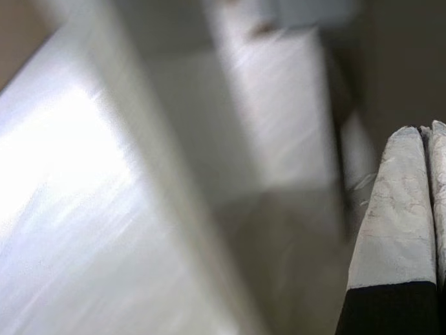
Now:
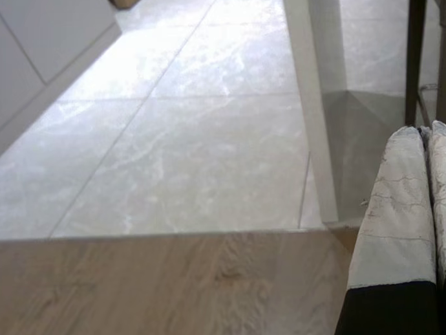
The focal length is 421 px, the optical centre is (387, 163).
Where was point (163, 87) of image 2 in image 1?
[31, 225]
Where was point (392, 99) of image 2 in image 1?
[319, 194]
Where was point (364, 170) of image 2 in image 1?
[305, 296]
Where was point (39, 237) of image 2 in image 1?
out of view
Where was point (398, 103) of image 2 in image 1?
[326, 198]
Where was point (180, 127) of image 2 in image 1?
[61, 279]
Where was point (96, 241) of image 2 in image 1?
out of view
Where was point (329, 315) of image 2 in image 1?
out of view
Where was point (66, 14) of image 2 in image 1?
out of view
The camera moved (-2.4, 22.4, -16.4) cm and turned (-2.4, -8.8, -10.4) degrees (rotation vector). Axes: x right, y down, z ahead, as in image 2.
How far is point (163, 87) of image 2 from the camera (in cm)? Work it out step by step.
In image 1: (31, 225)
Lens distortion: too large to triangulate
Depth ~ 150.6 cm
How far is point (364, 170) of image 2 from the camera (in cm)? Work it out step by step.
In image 1: (305, 296)
Lens distortion: small
With the camera's turn undone = (305, 296) rotated by (2.4, 8.8, 10.4) degrees = (351, 264)
Parallax in y = 264 - 170 = 94 px
Pixels from centre = 264 - 163 = 101 px
Depth = (focal length * move down - pixels from centre * move ahead) / parallax = (421 * 22.4 - 101 * (-16.4)) / 94 = (9430.4 - (-1656.4)) / 94 = 11086.8 / 94 = 117.9 cm
